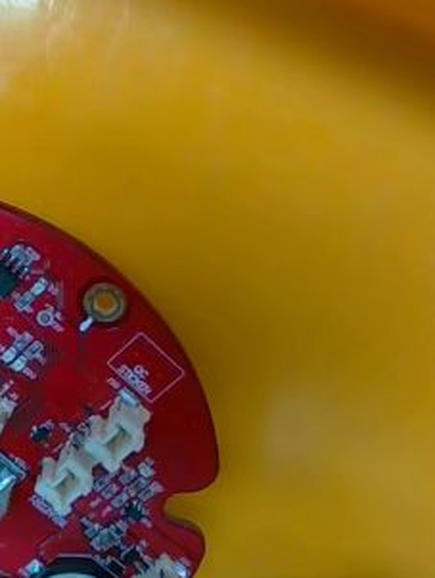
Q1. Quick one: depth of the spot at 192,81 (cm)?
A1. 11.5

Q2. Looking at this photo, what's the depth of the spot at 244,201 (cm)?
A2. 12.1

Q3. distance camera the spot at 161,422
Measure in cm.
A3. 12.0

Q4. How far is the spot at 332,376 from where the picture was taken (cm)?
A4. 13.2

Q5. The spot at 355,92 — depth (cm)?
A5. 12.0

